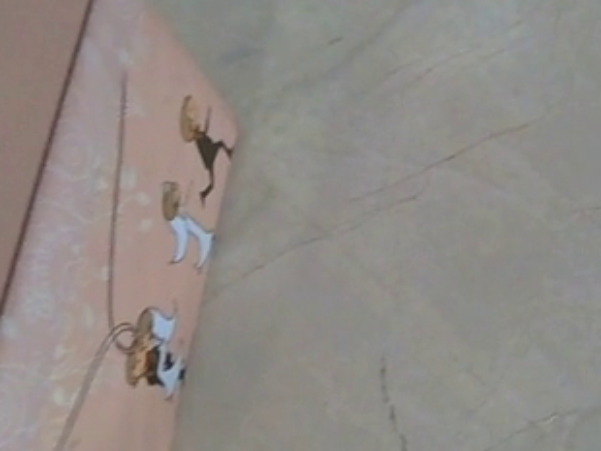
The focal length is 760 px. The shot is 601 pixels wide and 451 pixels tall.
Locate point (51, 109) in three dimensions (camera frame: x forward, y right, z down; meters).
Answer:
(0.170, -0.053, -0.025)

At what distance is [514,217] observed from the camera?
221mm

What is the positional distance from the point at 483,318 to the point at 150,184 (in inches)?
3.90

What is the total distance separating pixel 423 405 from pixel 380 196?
0.066 m

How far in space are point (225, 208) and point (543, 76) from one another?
10.9 cm

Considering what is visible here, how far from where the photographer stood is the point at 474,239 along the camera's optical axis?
22.3 cm

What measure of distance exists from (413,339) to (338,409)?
0.030 m

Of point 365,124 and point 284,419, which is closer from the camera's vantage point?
point 284,419

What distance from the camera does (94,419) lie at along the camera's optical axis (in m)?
0.182

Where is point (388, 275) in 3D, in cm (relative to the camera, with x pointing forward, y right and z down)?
(22.6, 2.7, 1.5)

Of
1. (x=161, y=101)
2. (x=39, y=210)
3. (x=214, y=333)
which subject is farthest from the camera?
(x=214, y=333)

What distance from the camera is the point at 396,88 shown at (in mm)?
247

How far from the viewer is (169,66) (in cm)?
21.1

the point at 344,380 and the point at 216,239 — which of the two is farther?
the point at 216,239

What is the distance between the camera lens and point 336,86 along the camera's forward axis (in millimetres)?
253

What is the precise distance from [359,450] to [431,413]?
0.075ft

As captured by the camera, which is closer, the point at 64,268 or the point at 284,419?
the point at 64,268

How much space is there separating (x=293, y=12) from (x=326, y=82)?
3.1 cm

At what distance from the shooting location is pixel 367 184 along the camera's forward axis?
0.238 meters

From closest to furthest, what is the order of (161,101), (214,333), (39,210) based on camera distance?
(39,210)
(161,101)
(214,333)

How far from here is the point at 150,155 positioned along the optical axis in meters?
0.204

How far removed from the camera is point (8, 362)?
0.505ft

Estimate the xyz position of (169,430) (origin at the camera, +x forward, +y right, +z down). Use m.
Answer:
(0.224, -0.038, 0.060)
